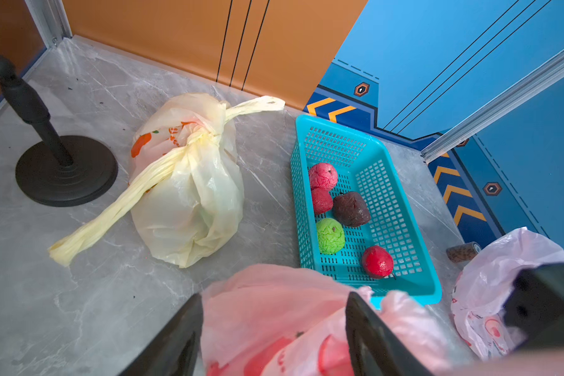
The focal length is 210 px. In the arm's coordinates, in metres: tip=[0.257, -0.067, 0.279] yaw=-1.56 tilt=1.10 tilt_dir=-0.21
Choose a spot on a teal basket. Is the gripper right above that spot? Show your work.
Teal basket: pixel (335, 128)
Where the gripper would land: (202, 323)
Offset right in the picture ≈ 0.215 m
Offset up in the picture ≈ 0.358 m
Picture right, in the arm's axes = (cos(yaw), sin(yaw)) = (cos(-1.56), sin(-1.56)) = (0.011, -1.000)
Picture up, in the arm's axes = (-sin(yaw), cos(yaw)) = (1.000, 0.011)
Move = offset right * picture right + offset up * picture up = 0.215 * (0.011, -1.000) + 0.358 * (1.000, 0.011) = (0.360, -0.211) m
Goal = tip + move = (0.257, -0.067) + (0.360, -0.211) = (0.617, -0.278) m
Length of the move = sqrt(0.360^2 + (-0.211)^2) = 0.417 m
Lined up (within 0.02 m)? 0.417 >= 0.02, so no
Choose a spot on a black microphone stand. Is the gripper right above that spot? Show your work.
Black microphone stand: pixel (65, 171)
Where the gripper would land: (202, 323)
Offset right in the picture ≈ -0.229 m
Offset up in the picture ≈ 0.175 m
Picture right, in the arm's axes = (cos(yaw), sin(yaw)) = (cos(-1.56), sin(-1.56)) = (0.011, -1.000)
Picture up, in the arm's axes = (-sin(yaw), cos(yaw)) = (1.000, 0.011)
Move = offset right * picture right + offset up * picture up = -0.229 * (0.011, -1.000) + 0.175 * (1.000, 0.011) = (0.172, 0.231) m
Goal = tip + move = (0.257, -0.067) + (0.172, 0.231) = (0.429, 0.164) m
Length of the move = sqrt(0.172^2 + 0.231^2) = 0.288 m
Lined up (within 0.02 m)? 0.288 >= 0.02, so no
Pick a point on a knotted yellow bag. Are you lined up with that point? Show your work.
Knotted yellow bag: pixel (190, 195)
Where the gripper would land: (202, 323)
Offset right in the picture ≈ -0.052 m
Offset up in the picture ≈ 0.128 m
Picture right, in the arm's axes = (cos(yaw), sin(yaw)) = (cos(-1.56), sin(-1.56)) = (0.011, -1.000)
Picture up, in the arm's axes = (-sin(yaw), cos(yaw)) = (1.000, 0.011)
Move = offset right * picture right + offset up * picture up = -0.052 * (0.011, -1.000) + 0.128 * (1.000, 0.011) = (0.127, 0.053) m
Goal = tip + move = (0.257, -0.067) + (0.127, 0.053) = (0.384, -0.014) m
Length of the move = sqrt(0.127^2 + 0.053^2) = 0.138 m
Lined up (within 0.02 m)? 0.138 >= 0.02, so no
